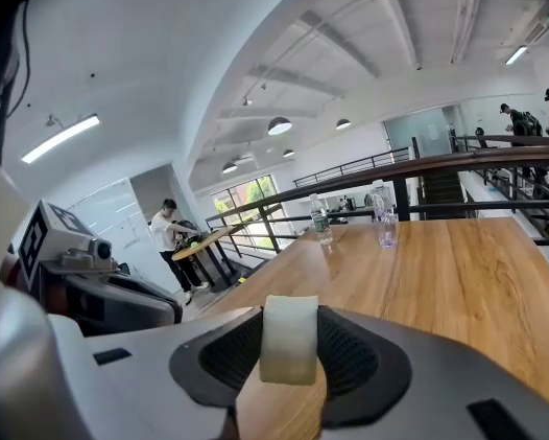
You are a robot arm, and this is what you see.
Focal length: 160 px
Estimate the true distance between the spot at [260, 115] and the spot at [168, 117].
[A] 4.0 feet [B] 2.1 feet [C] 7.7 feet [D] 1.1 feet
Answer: [C]
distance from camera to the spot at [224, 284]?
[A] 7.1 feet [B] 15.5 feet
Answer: [A]
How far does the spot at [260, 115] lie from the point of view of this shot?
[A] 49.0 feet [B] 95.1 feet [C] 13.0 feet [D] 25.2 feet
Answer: [C]
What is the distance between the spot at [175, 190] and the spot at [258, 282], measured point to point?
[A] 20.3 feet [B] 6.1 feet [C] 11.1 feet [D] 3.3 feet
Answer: [C]
